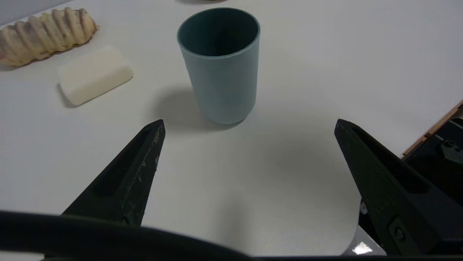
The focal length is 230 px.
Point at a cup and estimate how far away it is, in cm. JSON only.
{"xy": [217, 34], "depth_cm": 23.1}
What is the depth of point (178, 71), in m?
0.324
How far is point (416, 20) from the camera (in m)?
0.346
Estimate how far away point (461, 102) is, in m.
0.265
